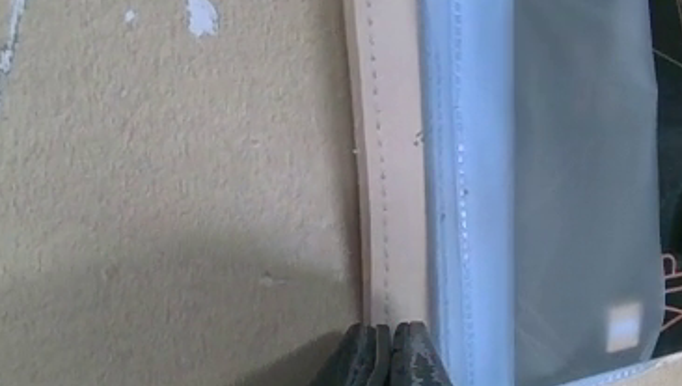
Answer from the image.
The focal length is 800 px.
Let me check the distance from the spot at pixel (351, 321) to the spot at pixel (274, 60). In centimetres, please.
5.0 centimetres
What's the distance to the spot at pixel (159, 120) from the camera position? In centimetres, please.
13.0 centimetres
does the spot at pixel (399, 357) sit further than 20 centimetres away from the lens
no
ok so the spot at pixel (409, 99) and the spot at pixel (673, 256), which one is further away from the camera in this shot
the spot at pixel (673, 256)
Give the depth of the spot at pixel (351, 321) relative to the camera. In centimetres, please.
15.0 centimetres
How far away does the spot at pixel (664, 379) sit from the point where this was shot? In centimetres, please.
19.3 centimetres
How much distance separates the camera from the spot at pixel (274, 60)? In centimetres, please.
13.7 centimetres
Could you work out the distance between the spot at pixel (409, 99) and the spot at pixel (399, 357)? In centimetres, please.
4.7 centimetres
